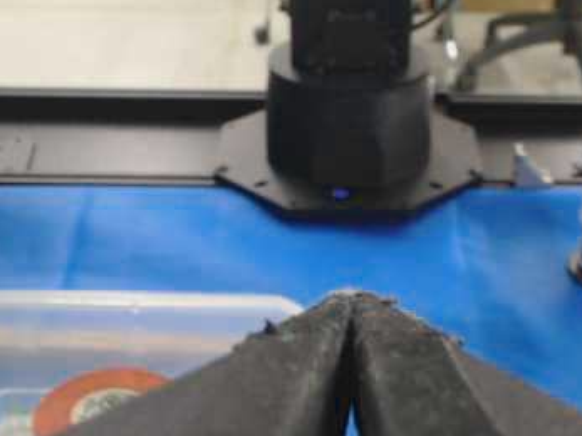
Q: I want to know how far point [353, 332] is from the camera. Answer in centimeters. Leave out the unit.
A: 14.7
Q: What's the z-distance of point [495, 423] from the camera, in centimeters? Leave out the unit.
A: 10.2
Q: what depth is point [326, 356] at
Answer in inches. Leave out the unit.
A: 5.2
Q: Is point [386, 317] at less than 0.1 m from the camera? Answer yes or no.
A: No
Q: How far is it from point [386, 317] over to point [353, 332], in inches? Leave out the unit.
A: 0.2
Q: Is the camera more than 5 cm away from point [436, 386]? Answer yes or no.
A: Yes
